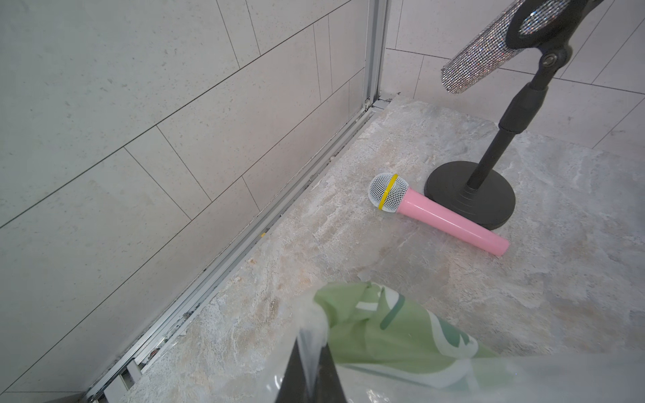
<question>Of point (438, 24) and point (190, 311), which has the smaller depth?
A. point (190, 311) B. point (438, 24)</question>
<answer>A</answer>
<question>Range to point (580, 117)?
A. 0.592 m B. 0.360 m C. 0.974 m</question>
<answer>B</answer>
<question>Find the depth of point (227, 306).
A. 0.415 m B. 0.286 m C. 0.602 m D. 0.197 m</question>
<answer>B</answer>
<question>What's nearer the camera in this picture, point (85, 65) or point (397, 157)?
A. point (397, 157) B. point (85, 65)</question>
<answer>B</answer>
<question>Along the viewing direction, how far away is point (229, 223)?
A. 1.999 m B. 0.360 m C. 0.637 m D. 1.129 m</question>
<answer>B</answer>
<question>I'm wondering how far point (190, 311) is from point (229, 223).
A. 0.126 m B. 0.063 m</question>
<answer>A</answer>
